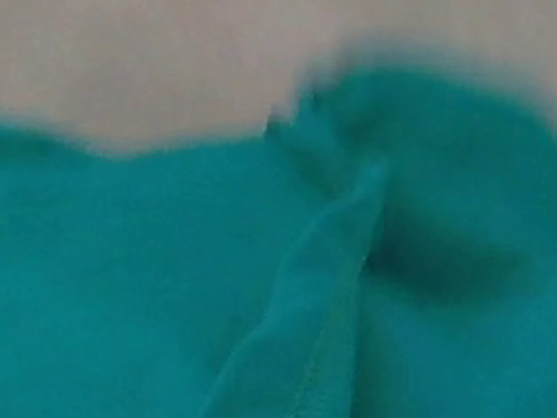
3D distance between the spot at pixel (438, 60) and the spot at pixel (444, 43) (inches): 0.4
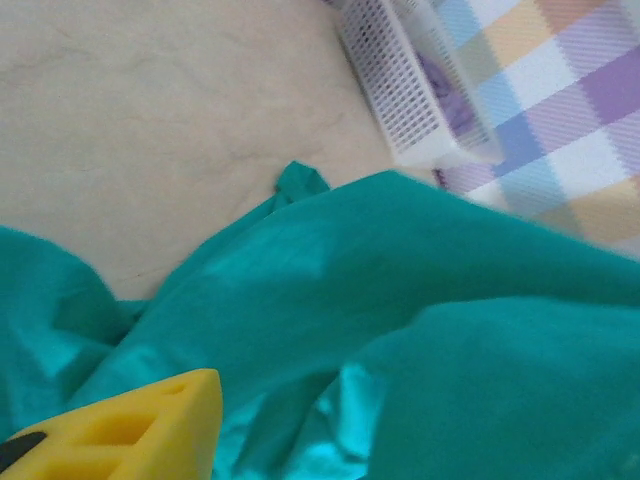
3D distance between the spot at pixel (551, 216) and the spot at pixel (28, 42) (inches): 28.8
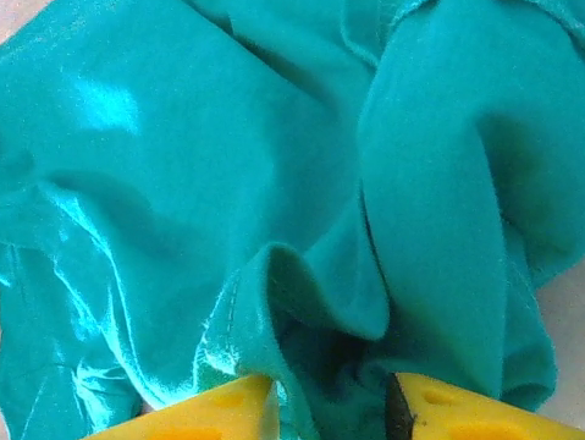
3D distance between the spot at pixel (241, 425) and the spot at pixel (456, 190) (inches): 2.3
